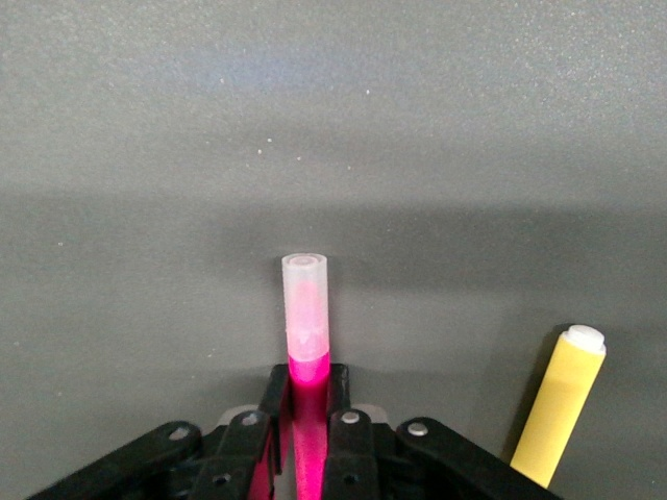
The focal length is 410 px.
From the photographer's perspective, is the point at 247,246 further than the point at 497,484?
Yes

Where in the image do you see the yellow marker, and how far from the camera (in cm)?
(561, 406), 15.1 cm

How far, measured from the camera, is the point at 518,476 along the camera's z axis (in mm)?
91

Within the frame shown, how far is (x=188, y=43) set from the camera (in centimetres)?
12.4

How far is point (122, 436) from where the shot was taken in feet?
0.547

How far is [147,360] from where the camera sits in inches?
6.16

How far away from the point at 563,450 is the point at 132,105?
20.3 cm

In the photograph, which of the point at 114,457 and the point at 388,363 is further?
the point at 388,363

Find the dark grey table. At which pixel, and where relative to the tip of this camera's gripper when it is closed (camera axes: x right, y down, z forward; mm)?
(334,125), offset (9, -105, -32)

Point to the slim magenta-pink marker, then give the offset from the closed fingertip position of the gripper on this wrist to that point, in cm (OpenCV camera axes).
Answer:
[307,359], offset (0.0, -2.6, -2.5)

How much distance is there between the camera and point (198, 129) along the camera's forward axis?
13.2 cm

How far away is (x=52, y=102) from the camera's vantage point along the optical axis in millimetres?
128

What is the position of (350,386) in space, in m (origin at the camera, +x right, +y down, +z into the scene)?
(0.006, 0.053, 0.162)

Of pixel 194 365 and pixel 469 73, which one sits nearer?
pixel 469 73

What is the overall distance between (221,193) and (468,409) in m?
0.131

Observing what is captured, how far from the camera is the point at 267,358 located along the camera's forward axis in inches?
6.20

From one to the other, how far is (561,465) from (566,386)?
5.4 centimetres

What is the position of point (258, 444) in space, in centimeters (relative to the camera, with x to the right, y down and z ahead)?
(-2.1, 5.0, 10.6)

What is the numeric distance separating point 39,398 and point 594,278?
0.728ft

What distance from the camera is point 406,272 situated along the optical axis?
0.487 feet
